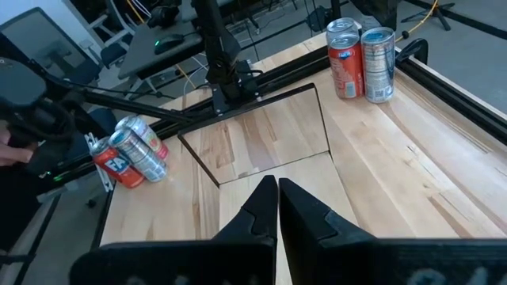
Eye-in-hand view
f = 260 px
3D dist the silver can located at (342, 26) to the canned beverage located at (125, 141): 50.1 centimeters
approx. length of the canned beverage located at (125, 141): 13.9 centimeters
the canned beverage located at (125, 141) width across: 4.7 centimeters
